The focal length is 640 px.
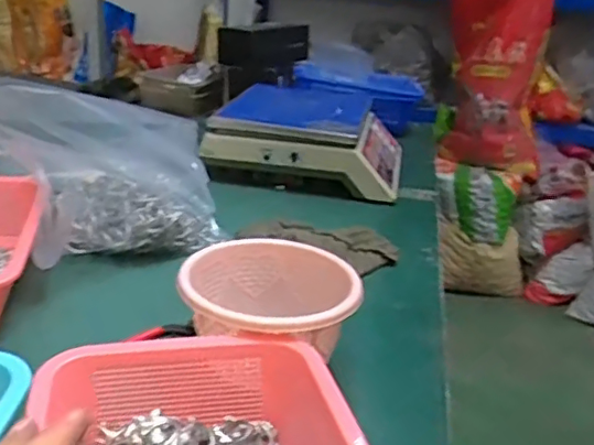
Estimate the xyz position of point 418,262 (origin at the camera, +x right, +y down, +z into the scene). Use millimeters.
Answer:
(147, 49, 780)

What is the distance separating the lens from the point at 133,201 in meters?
0.73

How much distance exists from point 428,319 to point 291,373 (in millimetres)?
241

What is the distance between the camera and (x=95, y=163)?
0.81 m

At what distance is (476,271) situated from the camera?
94.39 inches

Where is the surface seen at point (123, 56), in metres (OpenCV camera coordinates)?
(-0.730, -0.700, 2.649)

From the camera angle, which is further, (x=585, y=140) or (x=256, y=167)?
(x=585, y=140)

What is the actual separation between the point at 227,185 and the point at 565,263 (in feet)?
5.92

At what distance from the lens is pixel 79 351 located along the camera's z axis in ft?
1.40

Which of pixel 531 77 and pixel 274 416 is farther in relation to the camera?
pixel 531 77

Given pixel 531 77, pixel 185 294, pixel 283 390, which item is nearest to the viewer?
pixel 283 390

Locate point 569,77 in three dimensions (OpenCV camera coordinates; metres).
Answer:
(0.982, -0.524, 2.353)

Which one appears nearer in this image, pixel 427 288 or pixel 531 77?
pixel 427 288

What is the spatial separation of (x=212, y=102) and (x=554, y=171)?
1.56 meters

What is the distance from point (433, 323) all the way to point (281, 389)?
0.24 m

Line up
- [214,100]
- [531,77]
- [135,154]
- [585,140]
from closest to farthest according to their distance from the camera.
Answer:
[135,154] → [214,100] → [531,77] → [585,140]

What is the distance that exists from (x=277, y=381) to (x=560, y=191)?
7.346 feet

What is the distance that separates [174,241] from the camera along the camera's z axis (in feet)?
2.45

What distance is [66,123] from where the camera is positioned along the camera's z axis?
793mm

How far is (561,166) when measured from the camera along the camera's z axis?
8.023 ft

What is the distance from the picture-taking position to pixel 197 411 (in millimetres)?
468

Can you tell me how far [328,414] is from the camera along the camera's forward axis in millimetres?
406

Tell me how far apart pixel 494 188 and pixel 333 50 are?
96.3cm
